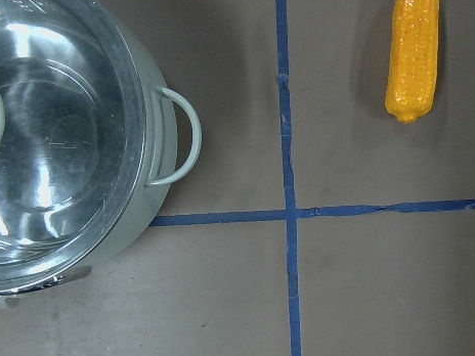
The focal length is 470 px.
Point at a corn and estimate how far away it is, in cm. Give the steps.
Position in the image: (413, 55)
Edges: (391, 56), (437, 60)
Apparent size = √((437 − 391)² + (60 − 56)²) = 46 px
Actual size ≈ 4.1 cm
Depth = focal length × actual size ÷ apparent size = 470 × 4.1 ÷ 46 = 41.9 cm
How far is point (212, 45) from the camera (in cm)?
44.7
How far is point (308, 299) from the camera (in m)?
0.475
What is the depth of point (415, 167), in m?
0.461
